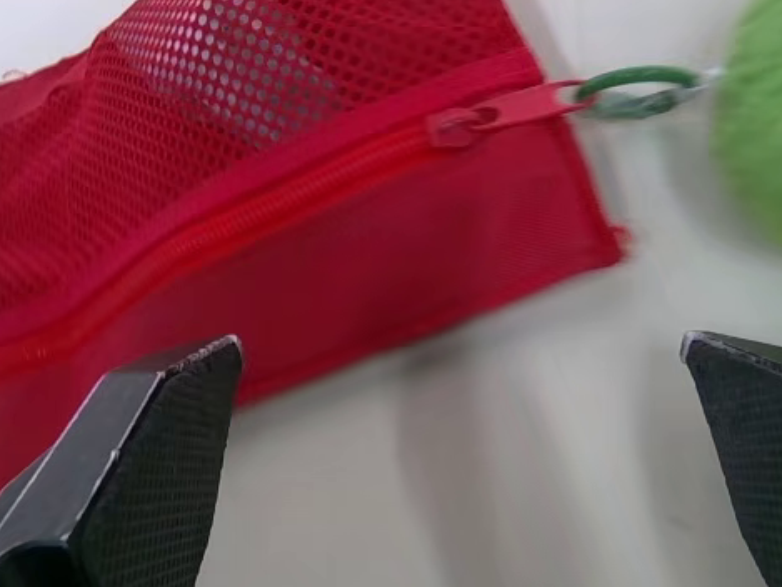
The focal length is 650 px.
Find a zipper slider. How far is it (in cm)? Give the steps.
Location: (457, 127)
Edge pixels: (430, 136), (560, 98)
Apparent size = √((560 − 430)² + (136 − 98)²) = 135 px
Actual size ≈ 2.5 cm
Distance from the camera = focal length × actual size ÷ apparent size = 650 × 2.5 ÷ 135 = 12.0 cm
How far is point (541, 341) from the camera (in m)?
0.123
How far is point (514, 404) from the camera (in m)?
0.120
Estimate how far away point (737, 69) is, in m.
0.108
